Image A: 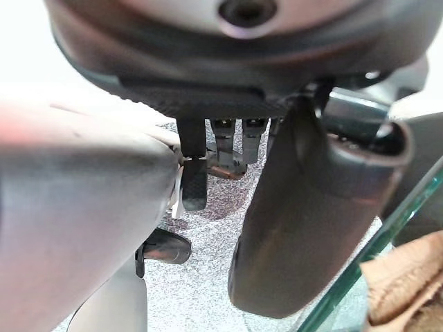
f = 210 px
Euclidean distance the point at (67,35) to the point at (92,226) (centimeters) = 6.1
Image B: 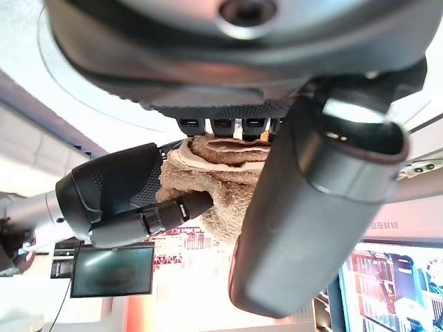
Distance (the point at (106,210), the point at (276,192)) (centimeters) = 21.9
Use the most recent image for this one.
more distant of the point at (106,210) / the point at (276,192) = point at (106,210)
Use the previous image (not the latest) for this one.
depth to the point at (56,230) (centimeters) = 6.6
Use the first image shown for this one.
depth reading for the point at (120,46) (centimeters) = 4.7
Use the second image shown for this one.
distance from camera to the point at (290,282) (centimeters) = 8.2
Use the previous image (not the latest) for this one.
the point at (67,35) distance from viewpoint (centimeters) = 4.6
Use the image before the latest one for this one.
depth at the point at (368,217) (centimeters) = 6.0
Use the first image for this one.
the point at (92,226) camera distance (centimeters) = 7.7
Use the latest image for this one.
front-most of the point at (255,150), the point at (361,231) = point at (361,231)
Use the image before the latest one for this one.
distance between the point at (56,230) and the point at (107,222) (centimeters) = 1.8
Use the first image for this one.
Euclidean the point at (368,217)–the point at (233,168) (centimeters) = 43.5
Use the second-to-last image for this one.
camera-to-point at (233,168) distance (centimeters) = 49.3
